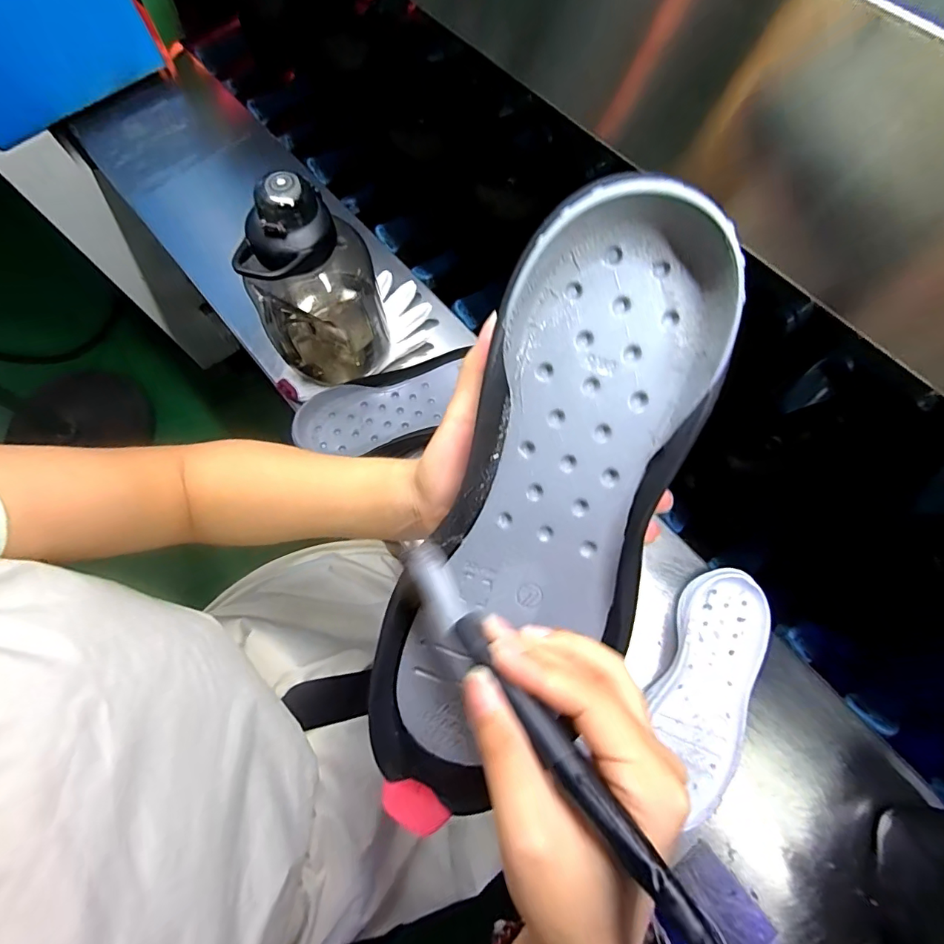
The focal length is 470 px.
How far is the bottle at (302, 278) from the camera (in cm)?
48.5
